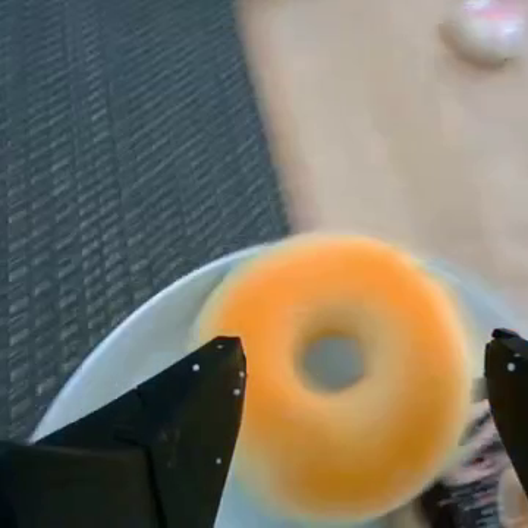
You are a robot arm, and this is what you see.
Q: Would you say the round white plate seen at (143, 346) is left or right of the gripper? Tell me briefly.
A: Should be left.
